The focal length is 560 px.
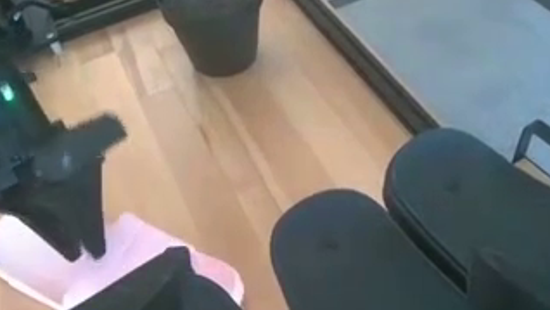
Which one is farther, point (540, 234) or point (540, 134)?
point (540, 134)

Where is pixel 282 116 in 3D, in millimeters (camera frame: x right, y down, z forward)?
(9, -42, 623)

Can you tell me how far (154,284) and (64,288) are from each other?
45.9cm

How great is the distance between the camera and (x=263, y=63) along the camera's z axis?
68.8cm

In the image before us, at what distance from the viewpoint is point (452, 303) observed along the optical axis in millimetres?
273

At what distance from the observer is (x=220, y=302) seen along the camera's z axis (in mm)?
291

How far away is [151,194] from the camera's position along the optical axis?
56.9 cm

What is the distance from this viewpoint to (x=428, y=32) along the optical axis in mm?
2191

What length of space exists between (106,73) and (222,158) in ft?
0.74

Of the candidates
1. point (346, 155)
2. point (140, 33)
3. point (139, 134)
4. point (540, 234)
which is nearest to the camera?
point (540, 234)

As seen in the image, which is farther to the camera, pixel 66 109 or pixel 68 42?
pixel 68 42

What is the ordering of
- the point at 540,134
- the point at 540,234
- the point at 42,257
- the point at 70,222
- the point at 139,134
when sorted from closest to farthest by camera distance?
the point at 540,234, the point at 540,134, the point at 70,222, the point at 42,257, the point at 139,134

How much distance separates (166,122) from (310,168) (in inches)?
7.14

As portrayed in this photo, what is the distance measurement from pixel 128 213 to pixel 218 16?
231mm

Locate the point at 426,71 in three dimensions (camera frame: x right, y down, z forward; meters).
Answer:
(0.553, -0.301, 2.035)

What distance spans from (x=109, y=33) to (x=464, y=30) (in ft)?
5.68

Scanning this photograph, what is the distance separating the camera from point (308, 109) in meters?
0.62

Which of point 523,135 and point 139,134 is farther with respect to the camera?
point 139,134

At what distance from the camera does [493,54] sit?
205.4 cm

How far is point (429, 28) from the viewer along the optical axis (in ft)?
7.24

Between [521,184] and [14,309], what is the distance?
17.21 inches

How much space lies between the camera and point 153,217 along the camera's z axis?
1.805 feet

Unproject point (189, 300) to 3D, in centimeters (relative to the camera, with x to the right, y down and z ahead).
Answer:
(-4.5, 7.7, 29.3)
